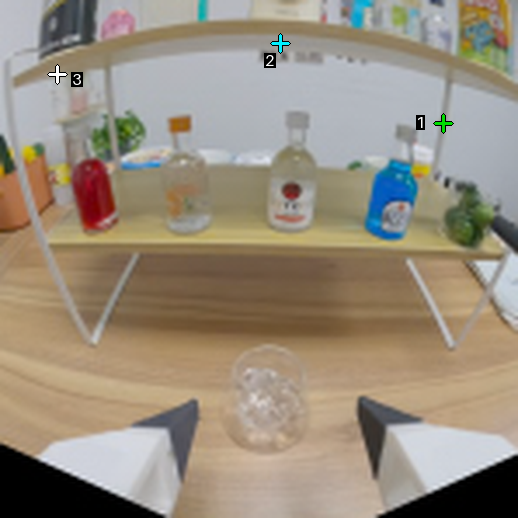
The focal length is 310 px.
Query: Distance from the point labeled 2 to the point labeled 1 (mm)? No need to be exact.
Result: 275 mm
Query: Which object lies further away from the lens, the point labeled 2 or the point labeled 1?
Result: the point labeled 1
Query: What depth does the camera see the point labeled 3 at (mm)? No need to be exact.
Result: 203 mm
